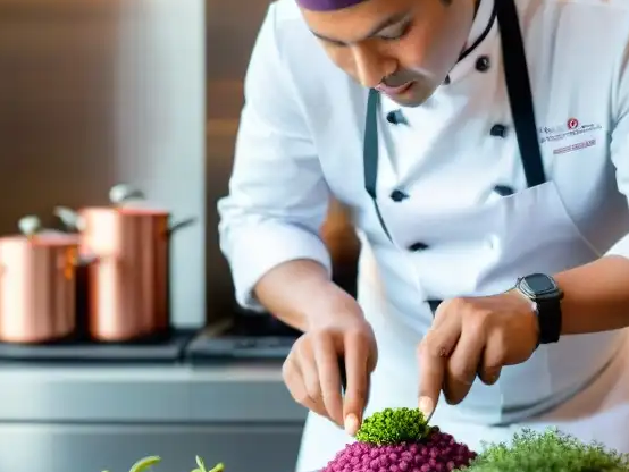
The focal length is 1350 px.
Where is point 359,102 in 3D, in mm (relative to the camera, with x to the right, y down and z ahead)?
(64, -191, 1933)

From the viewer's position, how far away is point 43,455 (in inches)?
104

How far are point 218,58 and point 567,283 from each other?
1.69 metres

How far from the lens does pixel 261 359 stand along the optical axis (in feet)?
8.83

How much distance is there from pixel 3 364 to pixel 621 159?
4.72 feet

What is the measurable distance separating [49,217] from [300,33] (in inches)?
57.0

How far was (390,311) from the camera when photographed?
2.17m

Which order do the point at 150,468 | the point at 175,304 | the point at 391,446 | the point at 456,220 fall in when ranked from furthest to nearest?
1. the point at 175,304
2. the point at 150,468
3. the point at 456,220
4. the point at 391,446

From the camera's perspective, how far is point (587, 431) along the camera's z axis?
2.04 meters

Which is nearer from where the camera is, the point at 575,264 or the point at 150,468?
the point at 575,264

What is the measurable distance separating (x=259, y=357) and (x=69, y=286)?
441 millimetres

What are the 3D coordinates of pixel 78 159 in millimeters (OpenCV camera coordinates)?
(-548, -178, 3192)

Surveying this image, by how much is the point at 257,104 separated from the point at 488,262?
1.35 feet

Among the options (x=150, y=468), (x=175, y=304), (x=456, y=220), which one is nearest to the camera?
(x=456, y=220)

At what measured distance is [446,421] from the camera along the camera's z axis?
203 cm

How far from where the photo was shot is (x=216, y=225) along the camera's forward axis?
3.14m

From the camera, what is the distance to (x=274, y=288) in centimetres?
185

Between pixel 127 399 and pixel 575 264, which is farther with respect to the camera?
pixel 127 399

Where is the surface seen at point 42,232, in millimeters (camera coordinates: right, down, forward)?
(-601, -9, 3036)

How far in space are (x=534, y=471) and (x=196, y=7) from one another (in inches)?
86.9

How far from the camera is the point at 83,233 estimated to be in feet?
9.44

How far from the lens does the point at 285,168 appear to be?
201 cm

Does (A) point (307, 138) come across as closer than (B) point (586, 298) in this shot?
No
